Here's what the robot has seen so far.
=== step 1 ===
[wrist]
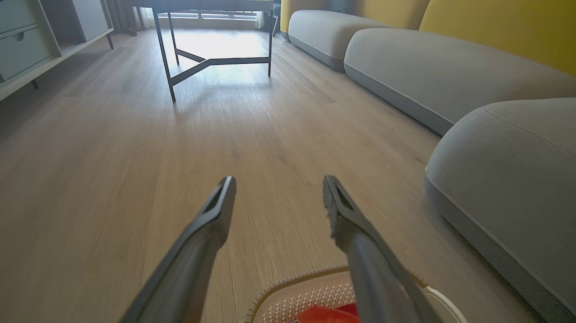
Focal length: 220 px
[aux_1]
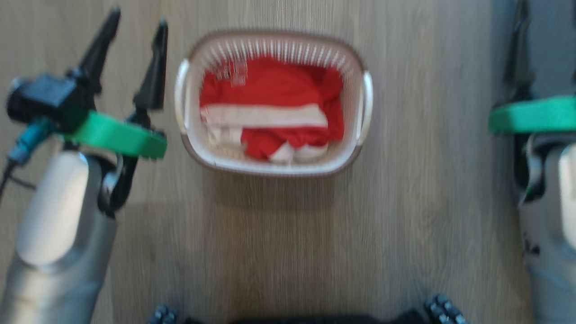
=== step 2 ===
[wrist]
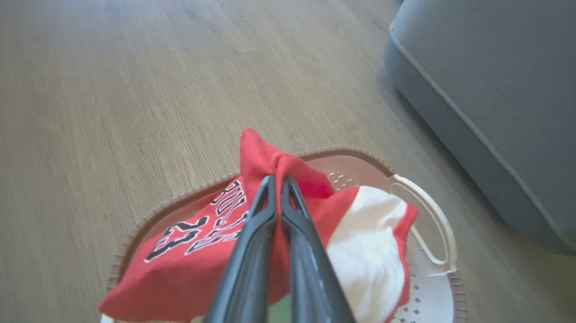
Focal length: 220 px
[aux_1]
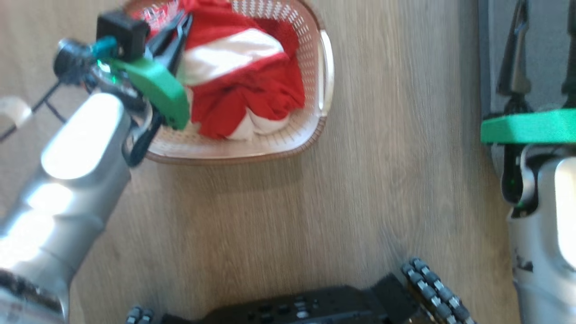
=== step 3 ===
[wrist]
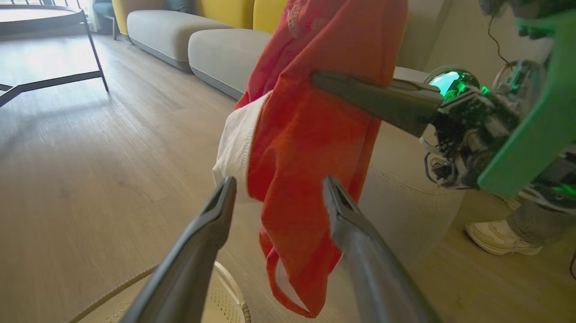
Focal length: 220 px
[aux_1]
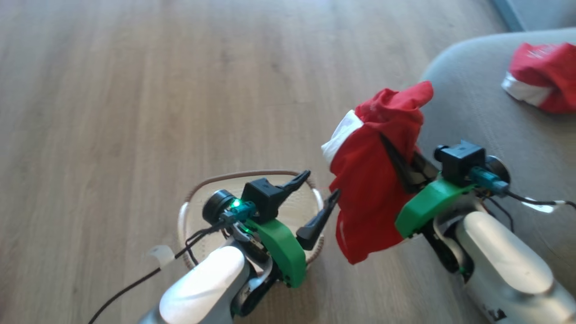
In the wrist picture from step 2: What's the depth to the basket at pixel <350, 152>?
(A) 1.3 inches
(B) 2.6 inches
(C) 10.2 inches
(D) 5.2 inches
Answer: C
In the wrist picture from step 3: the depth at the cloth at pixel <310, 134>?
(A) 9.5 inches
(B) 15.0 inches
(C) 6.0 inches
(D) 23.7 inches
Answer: C
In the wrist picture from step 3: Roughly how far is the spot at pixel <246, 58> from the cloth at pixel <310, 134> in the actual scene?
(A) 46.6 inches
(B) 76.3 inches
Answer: A
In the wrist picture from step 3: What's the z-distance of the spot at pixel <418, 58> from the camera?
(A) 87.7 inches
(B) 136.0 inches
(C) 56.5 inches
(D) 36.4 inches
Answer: C
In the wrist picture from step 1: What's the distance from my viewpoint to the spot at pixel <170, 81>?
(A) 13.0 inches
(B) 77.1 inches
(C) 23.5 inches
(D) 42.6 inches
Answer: D
